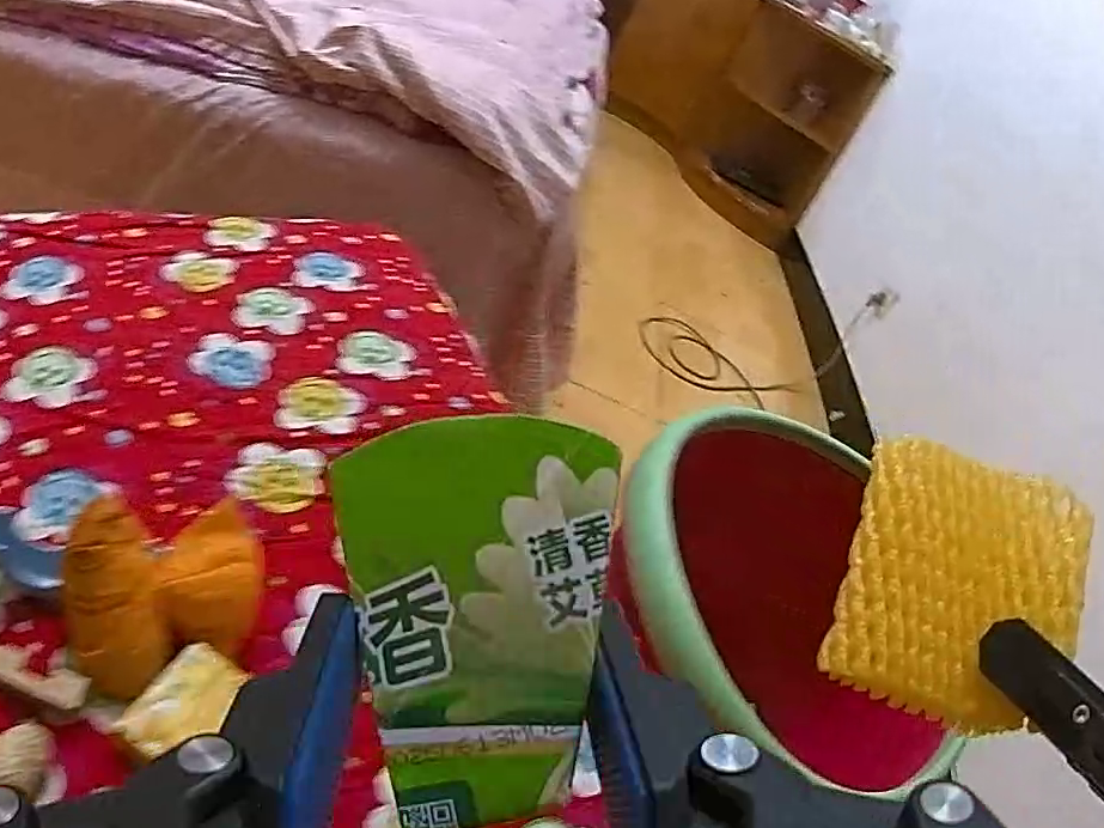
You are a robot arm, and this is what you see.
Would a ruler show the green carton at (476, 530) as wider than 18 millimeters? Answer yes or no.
Yes
